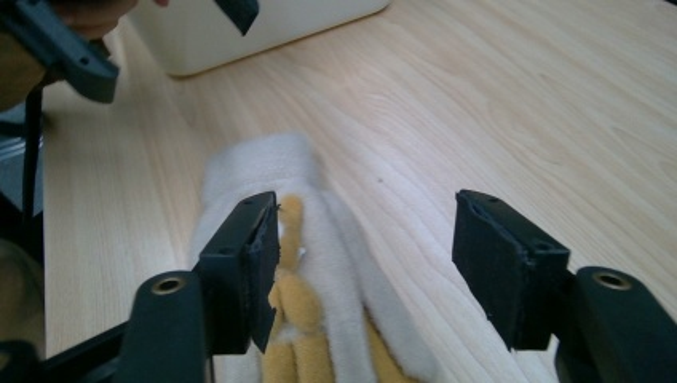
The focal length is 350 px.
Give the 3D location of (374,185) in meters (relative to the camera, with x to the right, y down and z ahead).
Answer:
(0.027, -0.004, 0.253)

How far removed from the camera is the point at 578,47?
325mm

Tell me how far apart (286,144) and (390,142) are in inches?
3.44

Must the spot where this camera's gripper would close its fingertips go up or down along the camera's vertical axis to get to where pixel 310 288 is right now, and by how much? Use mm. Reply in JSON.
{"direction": "down", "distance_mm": 43}

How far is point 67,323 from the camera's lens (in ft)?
0.696

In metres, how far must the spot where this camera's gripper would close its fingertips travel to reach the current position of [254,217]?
0.040

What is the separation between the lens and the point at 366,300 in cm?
18.9

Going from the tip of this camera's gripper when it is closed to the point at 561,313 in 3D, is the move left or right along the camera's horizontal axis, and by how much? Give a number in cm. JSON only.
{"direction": "right", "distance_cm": 3.6}

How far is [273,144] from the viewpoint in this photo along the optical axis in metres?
0.232

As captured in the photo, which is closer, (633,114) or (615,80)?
(633,114)

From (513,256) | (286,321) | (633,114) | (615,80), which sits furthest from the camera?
(615,80)

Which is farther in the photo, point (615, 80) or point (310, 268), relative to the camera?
point (615, 80)

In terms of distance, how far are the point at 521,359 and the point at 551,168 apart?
138 millimetres

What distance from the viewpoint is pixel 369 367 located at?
0.549 feet

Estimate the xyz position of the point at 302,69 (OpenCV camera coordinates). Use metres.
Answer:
(-0.034, -0.118, 0.334)

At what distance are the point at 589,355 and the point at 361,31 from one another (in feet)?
1.188

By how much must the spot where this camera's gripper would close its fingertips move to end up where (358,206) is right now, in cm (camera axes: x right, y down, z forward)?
(0.6, 0.4, 13.2)

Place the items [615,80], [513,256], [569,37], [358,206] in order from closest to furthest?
[513,256] → [358,206] → [615,80] → [569,37]

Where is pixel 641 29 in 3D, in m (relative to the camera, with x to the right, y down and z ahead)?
(0.291, -0.156, 0.332)

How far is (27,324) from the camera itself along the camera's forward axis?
0.743 ft

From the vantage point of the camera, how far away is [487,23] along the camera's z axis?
14.05 inches

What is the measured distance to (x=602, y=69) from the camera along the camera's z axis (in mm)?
306

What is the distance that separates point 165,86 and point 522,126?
0.324 m

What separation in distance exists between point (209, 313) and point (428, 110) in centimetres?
26.4

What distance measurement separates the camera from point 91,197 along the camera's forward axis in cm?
26.6

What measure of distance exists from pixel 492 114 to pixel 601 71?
0.378 feet

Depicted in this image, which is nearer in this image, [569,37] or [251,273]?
[251,273]
